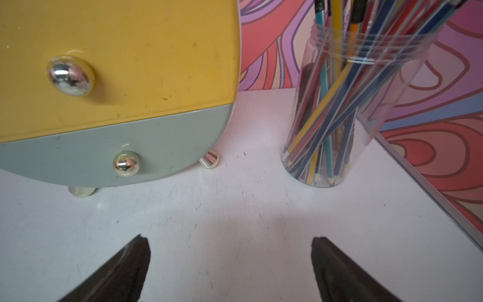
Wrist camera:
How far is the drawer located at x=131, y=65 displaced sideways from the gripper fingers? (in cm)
left by 7.2 cm
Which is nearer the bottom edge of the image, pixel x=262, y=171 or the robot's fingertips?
the robot's fingertips
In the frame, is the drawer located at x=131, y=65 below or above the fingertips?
above
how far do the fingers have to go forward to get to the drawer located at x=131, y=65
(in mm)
66 mm
